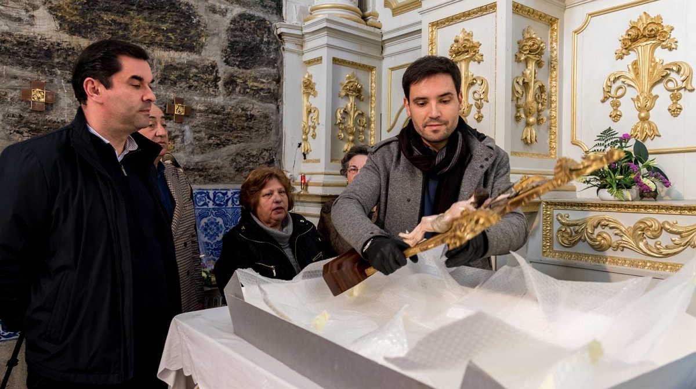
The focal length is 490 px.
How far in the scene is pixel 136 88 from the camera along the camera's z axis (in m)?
1.77

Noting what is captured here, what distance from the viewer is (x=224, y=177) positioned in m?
3.88

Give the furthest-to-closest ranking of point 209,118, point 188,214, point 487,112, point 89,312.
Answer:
point 209,118
point 487,112
point 188,214
point 89,312

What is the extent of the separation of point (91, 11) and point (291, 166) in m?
1.84

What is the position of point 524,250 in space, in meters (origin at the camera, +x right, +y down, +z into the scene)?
(1.05, 0.33, 2.89)

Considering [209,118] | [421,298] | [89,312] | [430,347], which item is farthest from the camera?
[209,118]

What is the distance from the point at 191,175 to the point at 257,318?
108 inches

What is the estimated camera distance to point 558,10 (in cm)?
307

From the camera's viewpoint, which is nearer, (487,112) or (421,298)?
(421,298)

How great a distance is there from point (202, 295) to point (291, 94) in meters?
2.20

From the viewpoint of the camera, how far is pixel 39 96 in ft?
9.93

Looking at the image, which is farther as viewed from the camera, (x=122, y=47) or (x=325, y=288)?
(x=122, y=47)

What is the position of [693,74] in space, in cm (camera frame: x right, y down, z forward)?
(180, -63, 254)

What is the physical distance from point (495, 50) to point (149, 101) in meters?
2.03

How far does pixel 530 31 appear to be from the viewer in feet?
9.60

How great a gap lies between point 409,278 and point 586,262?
1.67m

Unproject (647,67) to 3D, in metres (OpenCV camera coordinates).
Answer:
(1.65, -0.70, 2.68)

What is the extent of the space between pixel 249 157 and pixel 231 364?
298cm

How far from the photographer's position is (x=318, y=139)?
4043 millimetres

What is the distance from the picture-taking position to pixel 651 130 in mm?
2680

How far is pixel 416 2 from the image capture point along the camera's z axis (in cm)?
385

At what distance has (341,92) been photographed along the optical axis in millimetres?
4047

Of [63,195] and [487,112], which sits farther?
[487,112]
